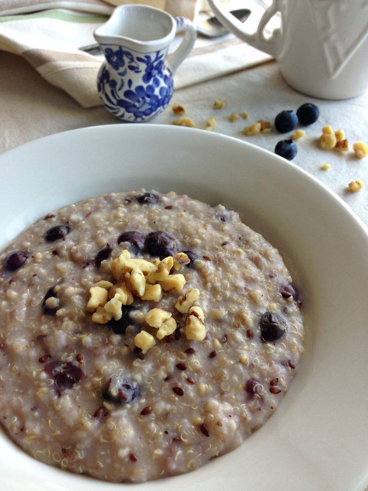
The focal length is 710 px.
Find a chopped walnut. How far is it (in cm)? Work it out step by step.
Pixel: (195, 325)
Edge pixels: (195, 307), (195, 340)
Size in the image = 340 - 307 = 33 px
Physical size: about 1.4 cm
Distance = focal length * physical size / size in the image = 710 * 1.4 / 33 = 30.1 cm
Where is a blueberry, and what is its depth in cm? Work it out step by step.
Pixel: (64, 374)
Edge pixels: (43, 369), (82, 379)
Size in the image = sqrt((82 - 43)^2 + (379 - 369)^2) = 40 px
Physical size: about 1.7 cm
Distance = focal length * physical size / size in the image = 710 * 1.7 / 40 = 30.2 cm
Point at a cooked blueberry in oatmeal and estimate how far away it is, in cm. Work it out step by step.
Pixel: (120, 389)
Edge pixels: (105, 387), (139, 392)
Size in the image = sqrt((139 - 105)^2 + (392 - 387)^2) = 34 px
Physical size: about 1.4 cm
Distance = focal length * physical size / size in the image = 710 * 1.4 / 34 = 29.2 cm
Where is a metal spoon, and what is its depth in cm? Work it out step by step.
Pixel: (202, 29)
Edge pixels: (82, 50), (248, 16)
Size in the image = sqrt((248 - 82)^2 + (50 - 16)^2) = 169 px
Physical size: about 12.2 cm
Distance = focal length * physical size / size in the image = 710 * 12.2 / 169 = 51.3 cm
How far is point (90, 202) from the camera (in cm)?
35.8
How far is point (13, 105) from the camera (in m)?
0.440
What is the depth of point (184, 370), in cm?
29.8
